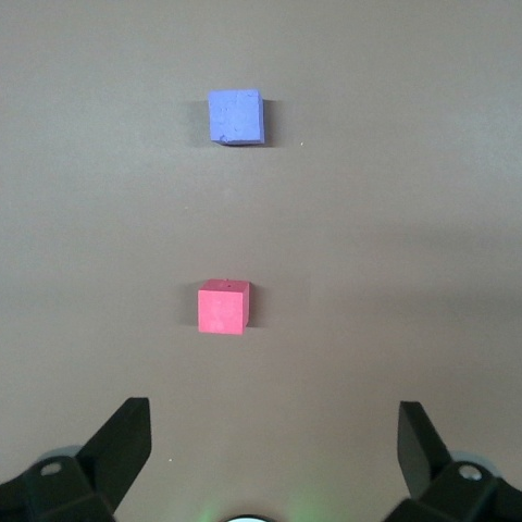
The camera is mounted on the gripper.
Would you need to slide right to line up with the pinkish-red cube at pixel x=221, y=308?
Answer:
No
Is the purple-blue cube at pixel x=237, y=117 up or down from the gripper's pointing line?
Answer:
Up
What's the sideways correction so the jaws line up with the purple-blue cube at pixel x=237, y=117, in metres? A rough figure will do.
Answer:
0.07 m left
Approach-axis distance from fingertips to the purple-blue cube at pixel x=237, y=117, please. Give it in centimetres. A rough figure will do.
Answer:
37 cm
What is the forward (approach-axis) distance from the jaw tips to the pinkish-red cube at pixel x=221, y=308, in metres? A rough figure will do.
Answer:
0.39 m
